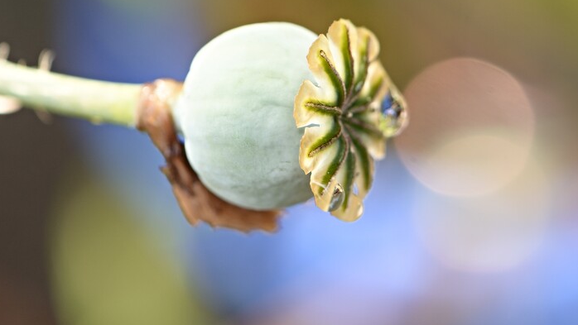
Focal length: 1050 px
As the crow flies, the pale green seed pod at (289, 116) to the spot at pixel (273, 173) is 8 mm.
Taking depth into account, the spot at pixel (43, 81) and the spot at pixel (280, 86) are 34 mm apart.
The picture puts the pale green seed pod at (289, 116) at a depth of 139 mm.
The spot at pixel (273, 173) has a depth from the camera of 139 mm.
